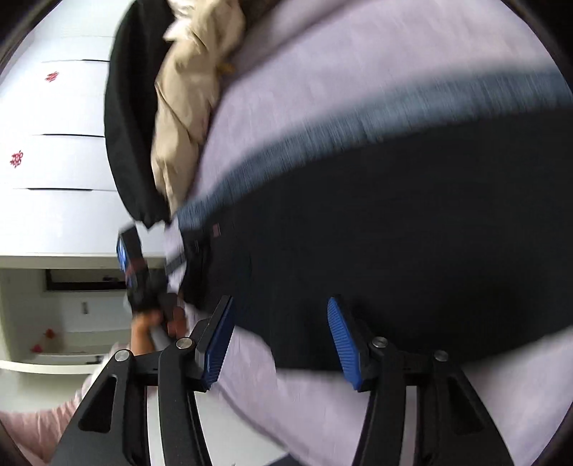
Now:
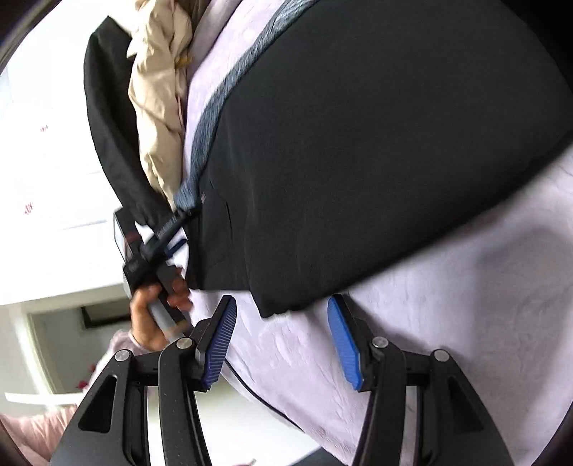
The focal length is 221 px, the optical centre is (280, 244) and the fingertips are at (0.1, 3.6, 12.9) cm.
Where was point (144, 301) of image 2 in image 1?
[146, 327]
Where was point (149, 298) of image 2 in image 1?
[151, 324]
